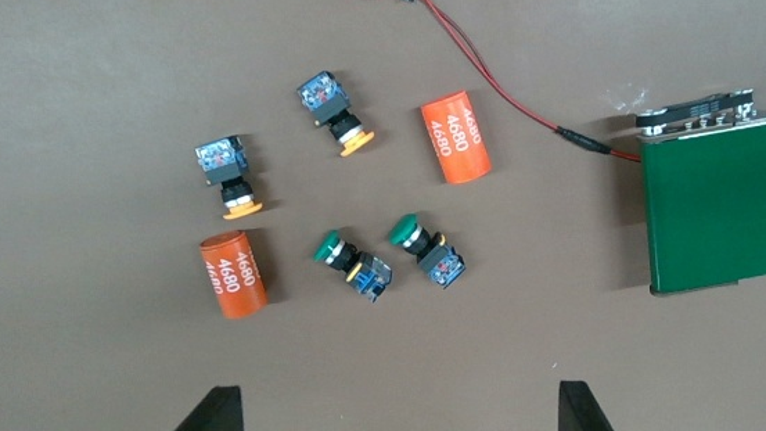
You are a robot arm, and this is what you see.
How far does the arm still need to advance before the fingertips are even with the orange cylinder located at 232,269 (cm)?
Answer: 35.8 centimeters
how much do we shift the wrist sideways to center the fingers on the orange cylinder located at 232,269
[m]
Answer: 0.193 meters left
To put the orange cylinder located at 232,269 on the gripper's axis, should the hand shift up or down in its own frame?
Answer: down
